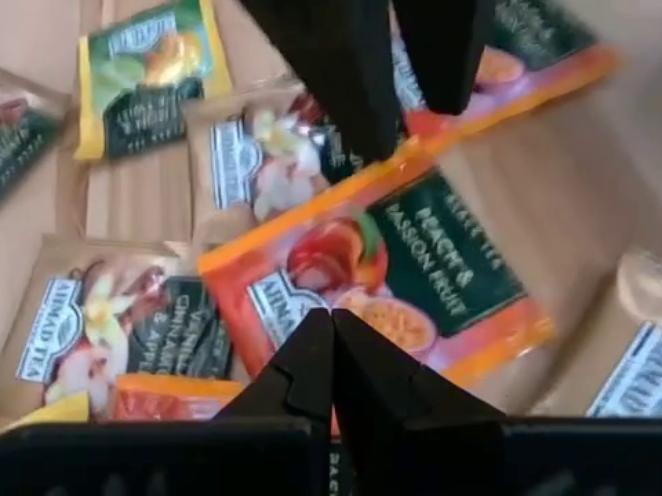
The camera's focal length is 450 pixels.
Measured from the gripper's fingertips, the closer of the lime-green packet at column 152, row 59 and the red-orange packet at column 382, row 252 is the red-orange packet.
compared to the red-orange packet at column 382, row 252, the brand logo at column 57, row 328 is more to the left in this shot.
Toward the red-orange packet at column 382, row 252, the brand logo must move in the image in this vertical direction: up.
